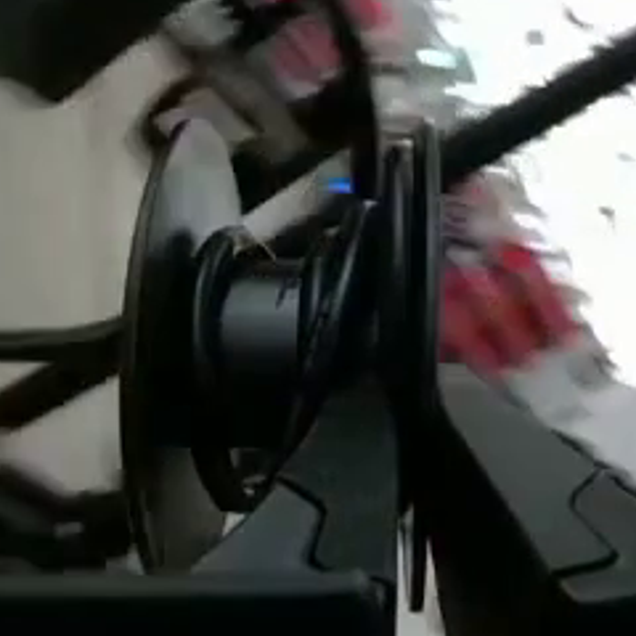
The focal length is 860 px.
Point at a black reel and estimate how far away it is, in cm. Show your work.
Location: (255, 327)
Opposite edges: (123, 345), (433, 353)
Apparent span = sqrt((433 - 123)^2 + (353 - 345)^2) = 310 px
True span: about 4.0 cm
Distance = focal length * true span / apparent span = 860 * 4.0 / 310 = 11.1 cm
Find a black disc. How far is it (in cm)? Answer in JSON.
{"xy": [162, 499], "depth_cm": 11.0}
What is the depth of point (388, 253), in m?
0.103
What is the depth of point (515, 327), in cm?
370.5
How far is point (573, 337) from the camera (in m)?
3.620
